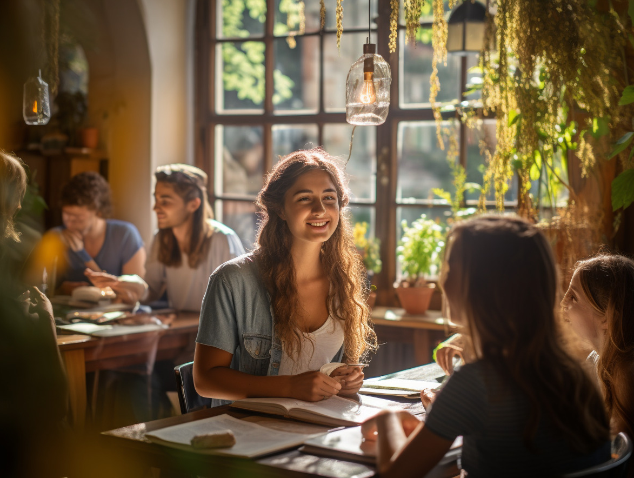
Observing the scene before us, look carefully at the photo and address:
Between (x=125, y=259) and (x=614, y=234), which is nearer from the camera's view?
(x=614, y=234)

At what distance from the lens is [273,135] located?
422 cm

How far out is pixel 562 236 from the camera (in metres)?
2.74

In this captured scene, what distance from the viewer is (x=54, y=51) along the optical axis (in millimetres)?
1801

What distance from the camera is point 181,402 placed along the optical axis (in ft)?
6.38

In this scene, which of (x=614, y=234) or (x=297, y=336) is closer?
(x=297, y=336)

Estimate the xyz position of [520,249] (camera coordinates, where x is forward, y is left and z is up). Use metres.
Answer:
(1.22, -0.38, -0.02)

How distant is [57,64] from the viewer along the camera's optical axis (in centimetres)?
217

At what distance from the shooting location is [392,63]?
3.87 metres

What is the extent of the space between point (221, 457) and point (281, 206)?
966mm

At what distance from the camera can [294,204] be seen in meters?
2.08

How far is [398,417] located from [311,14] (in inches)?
125

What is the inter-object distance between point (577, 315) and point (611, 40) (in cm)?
105

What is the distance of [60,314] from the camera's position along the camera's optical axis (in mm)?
3168

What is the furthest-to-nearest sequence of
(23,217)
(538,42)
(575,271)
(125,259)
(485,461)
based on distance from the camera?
(125,259) → (538,42) → (575,271) → (485,461) → (23,217)

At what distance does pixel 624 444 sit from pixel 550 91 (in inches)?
59.6

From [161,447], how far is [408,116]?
286cm

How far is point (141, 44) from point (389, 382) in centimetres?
299

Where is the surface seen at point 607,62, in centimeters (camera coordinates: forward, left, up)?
(233, -102, 62)

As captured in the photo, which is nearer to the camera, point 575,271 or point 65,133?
point 575,271

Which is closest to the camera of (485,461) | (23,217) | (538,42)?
(23,217)

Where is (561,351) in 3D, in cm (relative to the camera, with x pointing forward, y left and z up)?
(123, -45, -21)

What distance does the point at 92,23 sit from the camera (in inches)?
25.6
